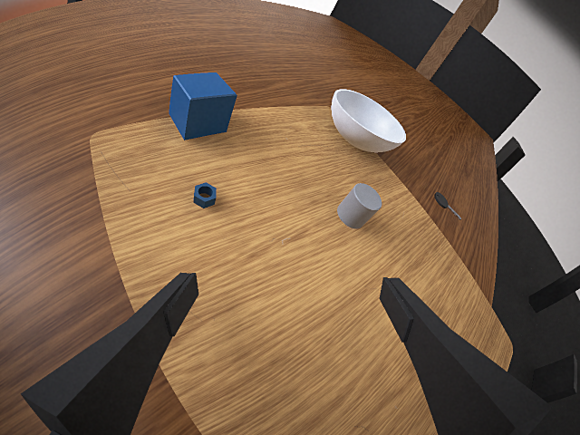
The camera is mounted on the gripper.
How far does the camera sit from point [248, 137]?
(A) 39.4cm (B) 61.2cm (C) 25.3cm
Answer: C
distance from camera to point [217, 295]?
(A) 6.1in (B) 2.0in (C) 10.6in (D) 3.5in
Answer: A
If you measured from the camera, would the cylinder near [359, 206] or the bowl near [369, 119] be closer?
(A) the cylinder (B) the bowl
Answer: A
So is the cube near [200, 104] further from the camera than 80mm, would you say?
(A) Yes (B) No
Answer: A
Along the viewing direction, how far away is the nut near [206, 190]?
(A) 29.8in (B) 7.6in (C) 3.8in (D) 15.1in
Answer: B
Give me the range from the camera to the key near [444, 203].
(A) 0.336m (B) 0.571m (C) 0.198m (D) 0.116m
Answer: A
